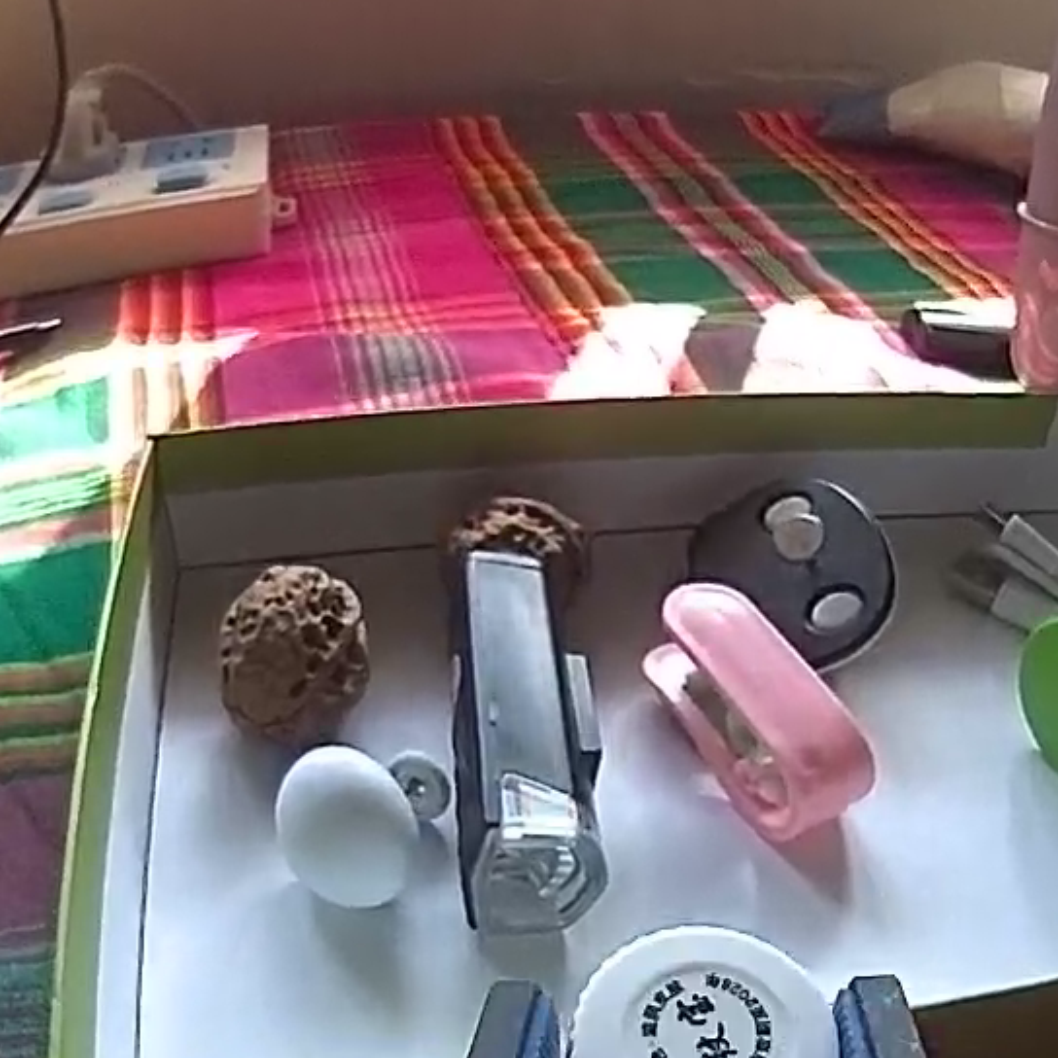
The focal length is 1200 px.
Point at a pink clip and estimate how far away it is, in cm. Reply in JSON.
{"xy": [794, 761], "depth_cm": 19.5}
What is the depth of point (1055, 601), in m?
0.253
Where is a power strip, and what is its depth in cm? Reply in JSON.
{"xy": [189, 199], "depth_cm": 33.9}
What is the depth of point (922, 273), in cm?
39.8
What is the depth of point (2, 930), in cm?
17.8
